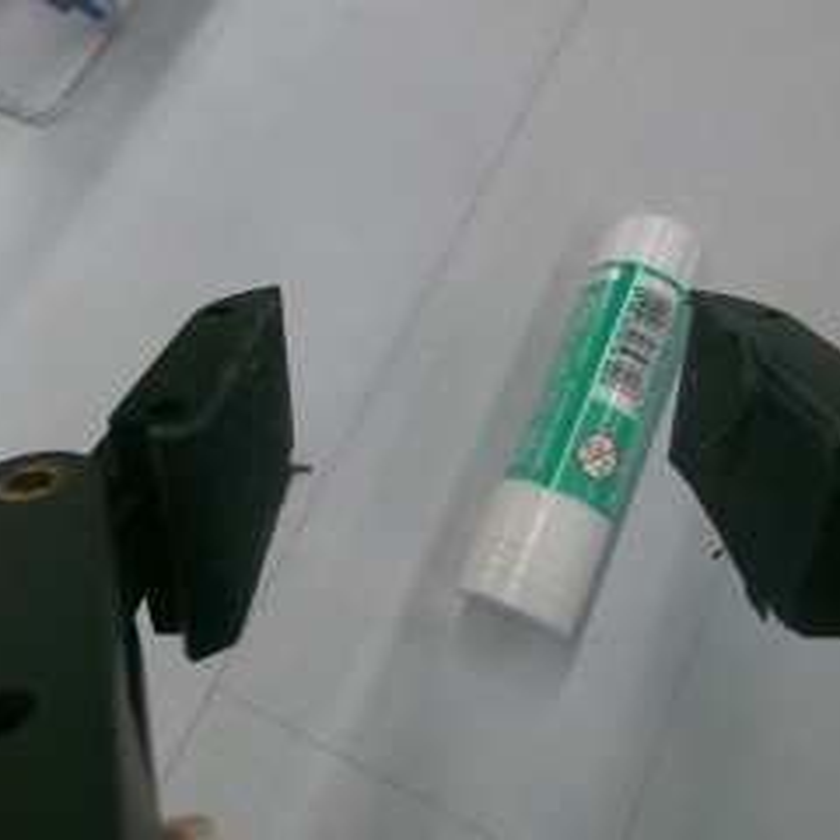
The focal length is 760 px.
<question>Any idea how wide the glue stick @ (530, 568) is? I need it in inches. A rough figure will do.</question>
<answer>1 in</answer>
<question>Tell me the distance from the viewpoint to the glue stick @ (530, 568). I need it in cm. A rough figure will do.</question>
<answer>15 cm</answer>
